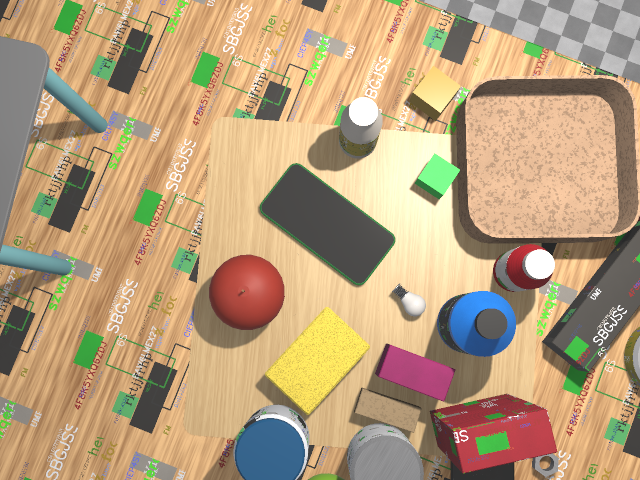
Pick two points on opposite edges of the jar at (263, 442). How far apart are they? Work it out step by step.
Physical size ≈ 7.4 cm
Edge pixels: (235, 442), (308, 442)
Size in the image = 308 - 235 = 73 px
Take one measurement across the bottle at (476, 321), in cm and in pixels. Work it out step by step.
Physical size ≈ 6.5 cm
Edge pixels: (476, 291), (476, 355)
Size in the image = 355 - 291 = 64 px
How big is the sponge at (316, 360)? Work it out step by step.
Physical size ≈ 10.1 cm
Edge pixels: (286, 394), (348, 326)
Size in the image = sqrt((348 - 286)^2 + (394 - 326)^2) = 92 px
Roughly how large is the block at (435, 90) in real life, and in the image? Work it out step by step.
Physical size ≈ 4.9 cm
Edge pixels: (421, 110), (447, 76)
Size in the image = sqrt((447 - 421)^2 + (110 - 76)^2) = 43 px
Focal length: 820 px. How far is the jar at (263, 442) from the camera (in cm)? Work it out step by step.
Depth = focal length * physical size / size in the image = 820 * 7.4 / 73 = 83.1 cm
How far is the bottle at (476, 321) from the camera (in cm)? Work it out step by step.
Depth = focal length * physical size / size in the image = 820 * 6.5 / 64 = 83.3 cm
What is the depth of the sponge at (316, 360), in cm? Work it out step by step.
Depth = focal length * physical size / size in the image = 820 * 10.1 / 92 = 90.0 cm
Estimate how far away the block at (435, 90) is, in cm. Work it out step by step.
Depth = focal length * physical size / size in the image = 820 * 4.9 / 43 = 93.4 cm
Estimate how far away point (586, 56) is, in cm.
179.7
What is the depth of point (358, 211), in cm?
95.2
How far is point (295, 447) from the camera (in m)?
0.812
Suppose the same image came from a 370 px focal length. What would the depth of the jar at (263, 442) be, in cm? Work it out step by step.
Depth = focal length * physical size / size in the image = 370 * 7.4 / 73 = 37.5 cm
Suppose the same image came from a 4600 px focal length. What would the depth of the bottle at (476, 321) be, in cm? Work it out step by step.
Depth = focal length * physical size / size in the image = 4600 * 6.5 / 64 = 467.2 cm
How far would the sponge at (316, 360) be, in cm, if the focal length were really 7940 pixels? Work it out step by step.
Depth = focal length * physical size / size in the image = 7940 * 10.1 / 92 = 871.7 cm
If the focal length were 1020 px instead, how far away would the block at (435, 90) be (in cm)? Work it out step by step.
Depth = focal length * physical size / size in the image = 1020 * 4.9 / 43 = 116.2 cm
